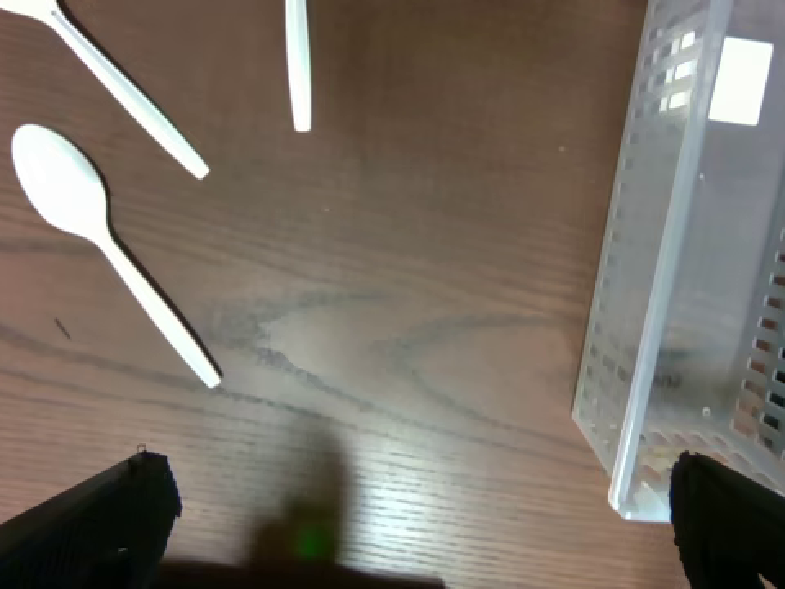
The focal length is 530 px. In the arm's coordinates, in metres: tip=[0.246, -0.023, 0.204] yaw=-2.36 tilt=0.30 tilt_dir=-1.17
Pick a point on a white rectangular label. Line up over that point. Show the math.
White rectangular label: pixel (743, 82)
Where the gripper would land: (371, 287)
Offset right in the picture ~ 0.212 m
Offset up in the picture ~ 0.119 m
Picture right, in the arm's axes = (cos(yaw), sin(yaw)) = (cos(-2.36), sin(-2.36)) = (-0.710, -0.704)
Picture up, in the arm's axes = (-sin(yaw), cos(yaw)) = (0.704, -0.710)
Move = offset right * picture right + offset up * picture up = 0.212 * (-0.710, -0.704) + 0.119 * (0.704, -0.710) = (-0.067, -0.234) m
Goal = tip + move = (0.246, -0.023) + (-0.067, -0.234) = (0.179, -0.257) m
Length of the move = sqrt((-0.067)**2 + (-0.234)**2) = 0.243 m
Lined up to begin with (within 0.02 m)? 0.243 >= 0.02, so no
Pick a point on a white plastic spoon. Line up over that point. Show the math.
White plastic spoon: pixel (110, 252)
Where the gripper would land: (371, 287)
Offset right in the picture ~ -0.143 m
Offset up in the picture ~ 0.021 m
Picture right, in the arm's axes = (cos(yaw), sin(yaw)) = (cos(-2.36), sin(-2.36)) = (-0.710, -0.704)
Picture up, in the arm's axes = (-sin(yaw), cos(yaw)) = (0.704, -0.710)
Move = offset right * picture right + offset up * picture up = -0.143 * (-0.710, -0.704) + 0.021 * (0.704, -0.710) = (0.116, 0.086) m
Goal = tip + move = (0.246, -0.023) + (0.116, 0.086) = (0.362, 0.063) m
Length of the move = sqrt(0.116**2 + 0.086**2) = 0.144 m
Lined up to begin with (within 0.02 m)? 0.144 >= 0.02, so no
